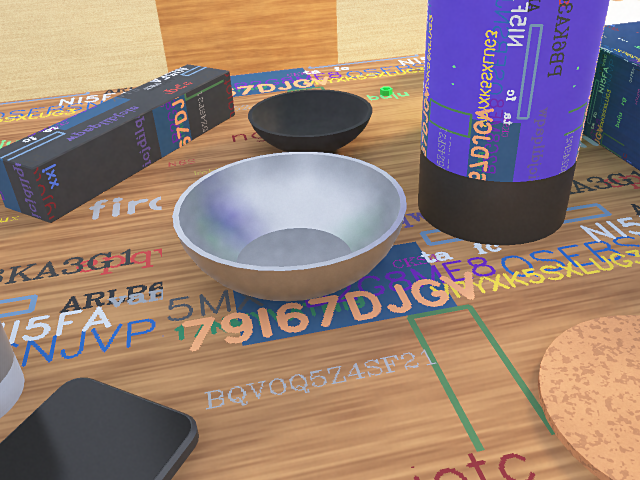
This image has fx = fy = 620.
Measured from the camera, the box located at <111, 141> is 412 millimeters away.
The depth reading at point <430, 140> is 342 millimeters.
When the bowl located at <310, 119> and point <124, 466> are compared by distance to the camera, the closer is point <124, 466>.
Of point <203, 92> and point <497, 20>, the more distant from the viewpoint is point <203, 92>.
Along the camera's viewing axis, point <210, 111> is 492 millimeters out.
